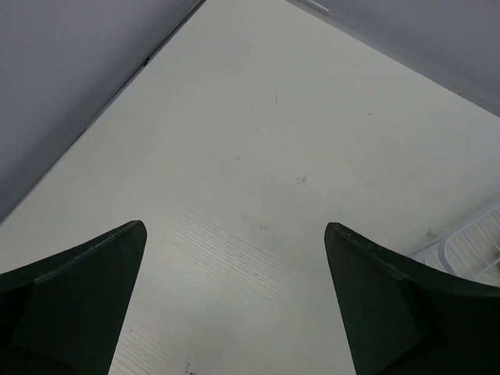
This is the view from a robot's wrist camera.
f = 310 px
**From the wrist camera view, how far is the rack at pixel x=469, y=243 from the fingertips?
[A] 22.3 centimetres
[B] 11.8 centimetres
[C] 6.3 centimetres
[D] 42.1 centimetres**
D

